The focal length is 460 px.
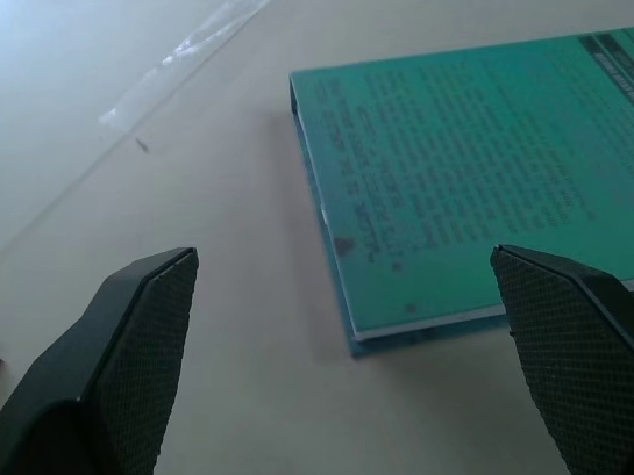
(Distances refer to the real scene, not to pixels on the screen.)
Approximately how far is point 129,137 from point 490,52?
0.210 m

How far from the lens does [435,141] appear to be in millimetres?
216

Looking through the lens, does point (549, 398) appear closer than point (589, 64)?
Yes

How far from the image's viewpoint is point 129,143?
0.865ft

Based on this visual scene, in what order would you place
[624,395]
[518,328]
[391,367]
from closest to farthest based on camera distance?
[624,395]
[518,328]
[391,367]

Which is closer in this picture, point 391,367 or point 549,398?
point 549,398

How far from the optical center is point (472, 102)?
23.0 centimetres

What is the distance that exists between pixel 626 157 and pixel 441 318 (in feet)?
0.420

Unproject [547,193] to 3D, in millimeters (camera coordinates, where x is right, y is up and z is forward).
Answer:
(99, 19, 199)

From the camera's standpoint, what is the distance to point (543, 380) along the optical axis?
8.4 centimetres

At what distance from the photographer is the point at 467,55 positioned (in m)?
0.251

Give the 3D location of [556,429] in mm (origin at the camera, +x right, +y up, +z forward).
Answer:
(41, -33, 80)

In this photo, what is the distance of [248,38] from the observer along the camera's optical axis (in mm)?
307

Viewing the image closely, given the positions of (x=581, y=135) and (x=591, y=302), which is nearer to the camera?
(x=591, y=302)

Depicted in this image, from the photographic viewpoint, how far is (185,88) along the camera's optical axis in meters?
0.284

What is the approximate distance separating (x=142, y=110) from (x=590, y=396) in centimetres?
27.4

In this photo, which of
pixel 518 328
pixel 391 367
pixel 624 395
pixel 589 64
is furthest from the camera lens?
pixel 589 64

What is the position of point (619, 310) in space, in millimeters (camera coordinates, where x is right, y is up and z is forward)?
(45, -11, 68)

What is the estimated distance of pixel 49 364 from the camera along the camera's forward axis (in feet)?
0.195

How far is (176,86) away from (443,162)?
0.177m

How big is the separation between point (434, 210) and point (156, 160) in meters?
0.156

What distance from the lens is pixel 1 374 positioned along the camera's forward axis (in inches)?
7.39

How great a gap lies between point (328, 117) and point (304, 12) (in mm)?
139
